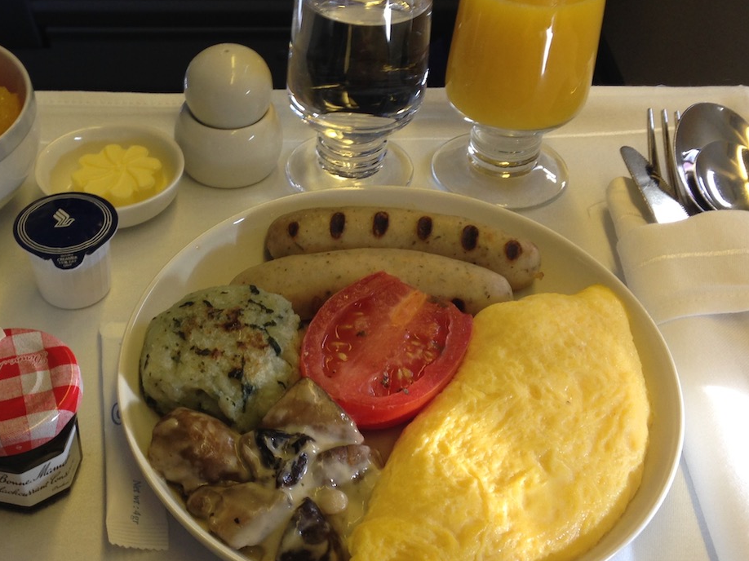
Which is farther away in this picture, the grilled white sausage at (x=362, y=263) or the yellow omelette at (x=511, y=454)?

The grilled white sausage

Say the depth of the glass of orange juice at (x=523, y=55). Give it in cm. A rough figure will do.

About 39 centimeters

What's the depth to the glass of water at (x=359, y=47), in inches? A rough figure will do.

About 15 inches

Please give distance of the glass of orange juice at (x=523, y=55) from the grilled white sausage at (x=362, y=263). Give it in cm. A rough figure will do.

About 11 centimeters

